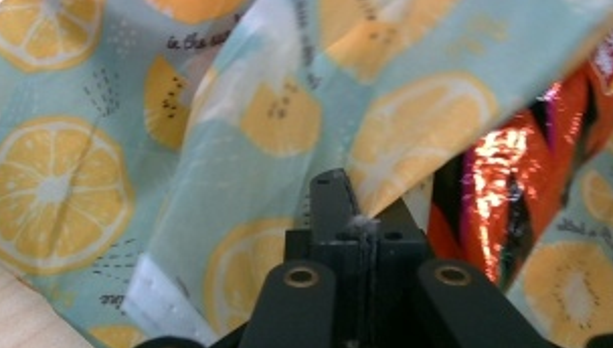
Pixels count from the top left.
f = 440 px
Pixel 193,296 appears at a camera distance of 4.8 inches.
The distance from the camera to pixel 377,253 is 3.2 inches.
The camera is separated from pixel 353,150 by 4.7 inches.
